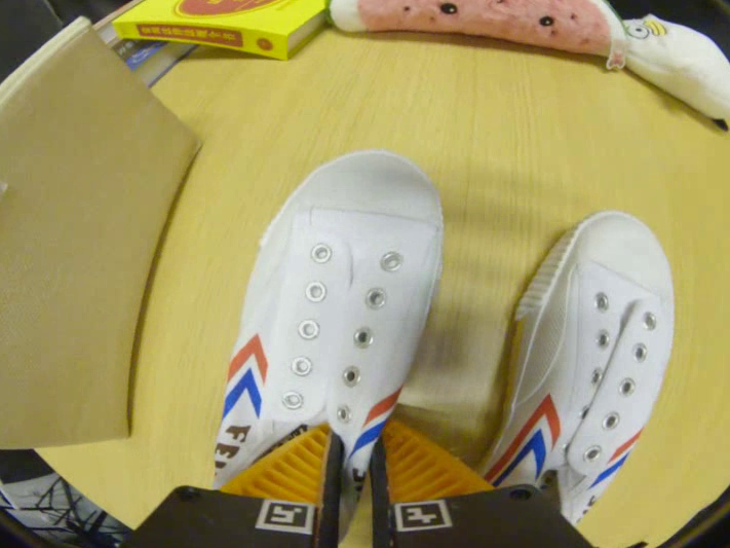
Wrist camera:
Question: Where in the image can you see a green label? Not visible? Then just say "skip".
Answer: skip

